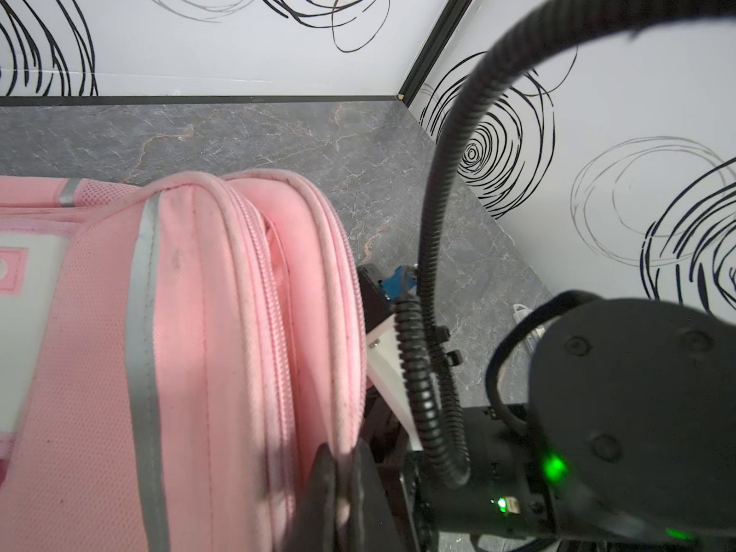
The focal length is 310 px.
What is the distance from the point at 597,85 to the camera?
0.549 meters

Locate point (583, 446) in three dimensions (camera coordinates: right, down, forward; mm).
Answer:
(58, 44, 88)

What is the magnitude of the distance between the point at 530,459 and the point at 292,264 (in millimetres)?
135

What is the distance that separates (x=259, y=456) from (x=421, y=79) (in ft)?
2.716

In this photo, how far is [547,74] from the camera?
0.590 meters

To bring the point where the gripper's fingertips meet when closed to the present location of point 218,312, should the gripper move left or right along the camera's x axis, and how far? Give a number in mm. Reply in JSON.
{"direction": "left", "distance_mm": 44}

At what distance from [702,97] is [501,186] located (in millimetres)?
290

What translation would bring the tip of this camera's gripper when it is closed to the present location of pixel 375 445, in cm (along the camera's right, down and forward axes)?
(1.2, 2.9, 6.5)

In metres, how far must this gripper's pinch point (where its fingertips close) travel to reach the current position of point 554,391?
0.067

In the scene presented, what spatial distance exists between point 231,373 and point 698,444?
12.6 cm

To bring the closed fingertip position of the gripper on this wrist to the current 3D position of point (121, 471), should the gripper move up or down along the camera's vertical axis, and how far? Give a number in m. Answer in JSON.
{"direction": "down", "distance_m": 0.020}

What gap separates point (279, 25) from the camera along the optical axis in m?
0.472

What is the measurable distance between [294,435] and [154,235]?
95 mm

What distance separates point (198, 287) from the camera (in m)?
0.111

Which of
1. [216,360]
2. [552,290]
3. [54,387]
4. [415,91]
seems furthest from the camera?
[415,91]

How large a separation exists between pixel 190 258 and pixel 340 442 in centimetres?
8.4

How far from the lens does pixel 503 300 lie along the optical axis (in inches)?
21.63

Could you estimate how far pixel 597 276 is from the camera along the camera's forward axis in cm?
62.3

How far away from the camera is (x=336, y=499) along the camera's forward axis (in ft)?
0.248

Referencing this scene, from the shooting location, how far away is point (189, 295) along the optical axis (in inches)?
4.36

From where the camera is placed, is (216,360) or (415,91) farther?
(415,91)

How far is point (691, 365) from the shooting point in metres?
0.090

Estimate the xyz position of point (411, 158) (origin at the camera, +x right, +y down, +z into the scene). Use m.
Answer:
(0.083, -0.220, 0.633)

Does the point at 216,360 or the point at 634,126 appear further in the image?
the point at 634,126

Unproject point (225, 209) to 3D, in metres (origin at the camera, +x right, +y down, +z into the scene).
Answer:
(-0.052, -0.022, 0.108)

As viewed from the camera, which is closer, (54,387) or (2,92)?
(54,387)

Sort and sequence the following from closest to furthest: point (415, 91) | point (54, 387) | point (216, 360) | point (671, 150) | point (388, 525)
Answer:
1. point (388, 525)
2. point (216, 360)
3. point (54, 387)
4. point (671, 150)
5. point (415, 91)
